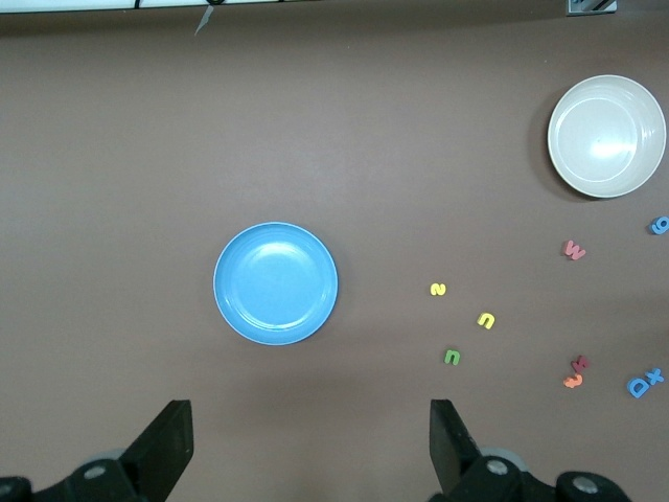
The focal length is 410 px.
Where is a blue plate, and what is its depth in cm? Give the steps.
Pixel: (275, 283)
Edge pixels: (213, 283), (338, 283)
Span in pixels = 338 - 213 = 125 px
True span ≈ 19.9 cm
Distance from the camera = focal length * true span / span in pixels = 410 * 19.9 / 125 = 65.3 cm
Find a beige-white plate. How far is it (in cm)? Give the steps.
Pixel: (606, 136)
Edge pixels: (606, 75), (606, 198)
Span in pixels = 198 - 75 = 123 px
True span ≈ 19.9 cm
Distance from the camera = focal length * true span / span in pixels = 410 * 19.9 / 123 = 66.3 cm
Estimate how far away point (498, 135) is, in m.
0.671
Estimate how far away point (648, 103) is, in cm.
66.2
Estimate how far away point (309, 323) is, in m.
0.662
